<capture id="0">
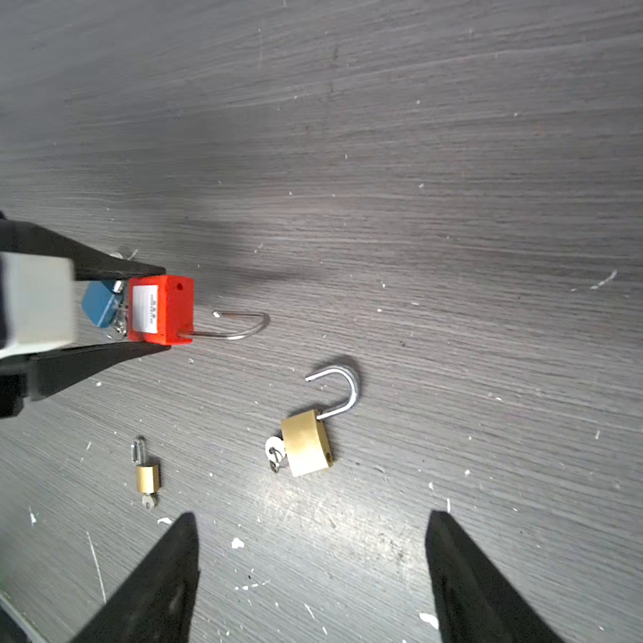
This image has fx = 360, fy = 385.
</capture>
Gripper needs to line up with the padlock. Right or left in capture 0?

left

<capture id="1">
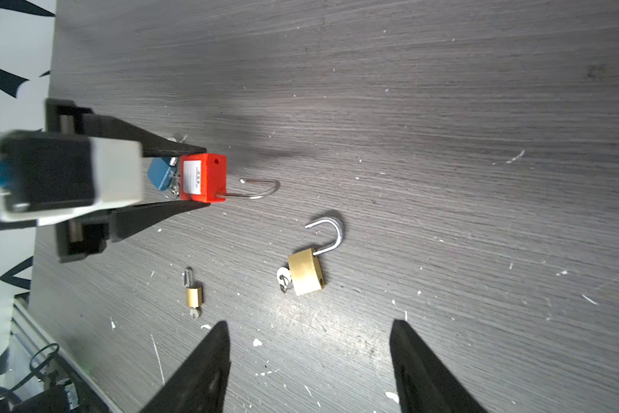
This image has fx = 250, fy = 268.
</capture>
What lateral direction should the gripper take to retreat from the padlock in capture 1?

right

